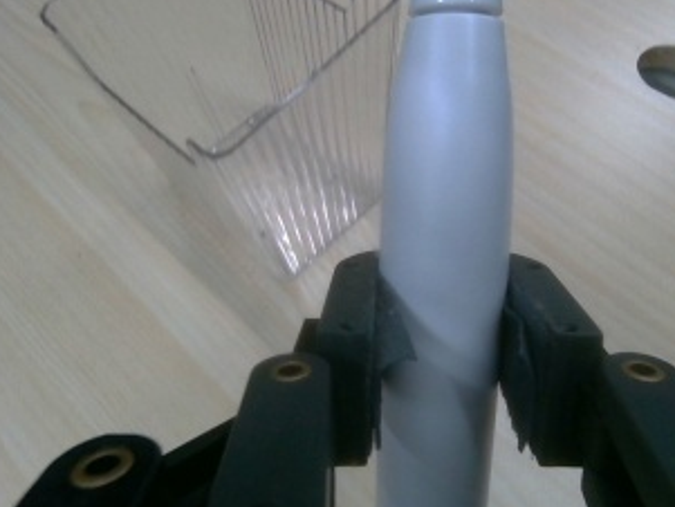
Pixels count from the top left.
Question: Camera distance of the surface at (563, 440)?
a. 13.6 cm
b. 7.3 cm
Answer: b.

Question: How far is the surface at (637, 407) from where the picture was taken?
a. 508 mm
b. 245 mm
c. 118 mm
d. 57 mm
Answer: d.

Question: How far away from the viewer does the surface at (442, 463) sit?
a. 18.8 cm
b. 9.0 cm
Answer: b.

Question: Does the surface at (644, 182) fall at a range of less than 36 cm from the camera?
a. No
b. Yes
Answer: b.

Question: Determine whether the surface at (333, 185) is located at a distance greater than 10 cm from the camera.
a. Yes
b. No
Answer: a.

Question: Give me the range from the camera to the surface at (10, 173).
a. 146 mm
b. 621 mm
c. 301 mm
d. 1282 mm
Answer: c.

